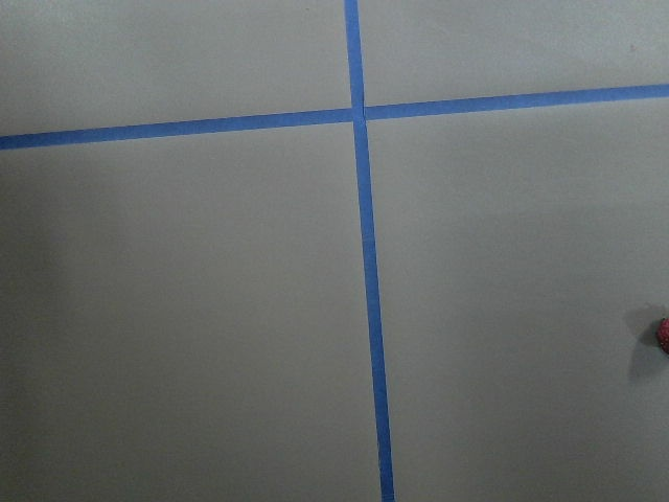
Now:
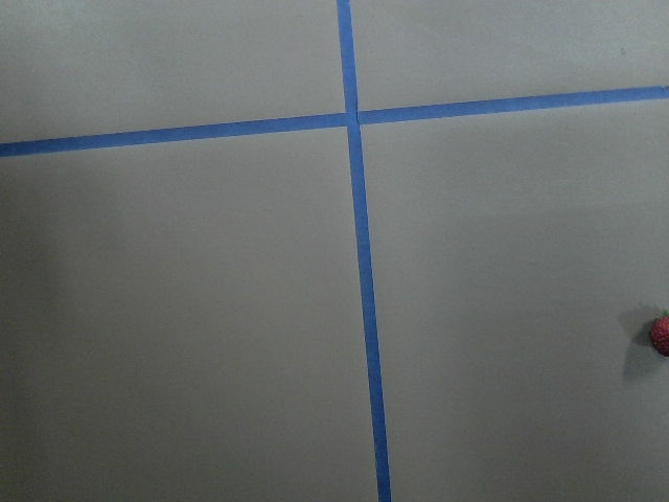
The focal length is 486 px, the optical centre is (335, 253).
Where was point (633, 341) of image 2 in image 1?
[640, 341]
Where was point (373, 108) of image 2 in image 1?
[380, 103]
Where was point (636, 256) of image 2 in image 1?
[643, 256]
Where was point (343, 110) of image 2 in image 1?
[349, 105]
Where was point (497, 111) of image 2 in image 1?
[504, 107]
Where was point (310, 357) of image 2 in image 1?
[314, 354]
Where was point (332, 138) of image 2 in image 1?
[339, 133]
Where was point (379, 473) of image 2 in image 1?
[383, 472]
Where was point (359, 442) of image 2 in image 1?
[362, 441]
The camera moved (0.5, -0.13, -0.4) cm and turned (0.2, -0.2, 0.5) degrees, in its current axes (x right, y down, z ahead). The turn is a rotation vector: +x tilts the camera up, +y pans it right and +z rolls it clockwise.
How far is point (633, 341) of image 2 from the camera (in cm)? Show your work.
Match in image 1: (640, 341)
Lens distortion: small
Without the rotation = (640, 341) rotated by (-0.2, 0.2, -0.5) degrees = (643, 340)
Parallax in x = 643 - 633 = 10 px
Pixels from centre = 643 - 335 = 308 px
Depth = (focal length * move right - pixels from centre * move ahead) / parallax = (486 * 0.5 - 308 * (-0.4)) / 10 = (243 - (-123.2)) / 10 = 366.2 / 10 = 36.6 cm
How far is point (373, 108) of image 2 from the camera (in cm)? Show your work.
Match in image 1: (380, 103)
Lens distortion: small
Without the rotation = (380, 103) rotated by (-0.2, 0.2, -0.5) degrees = (380, 104)
Parallax in x = 380 - 373 = 7 px, too small to triangulate
Estimated depth ~ 35.9 cm
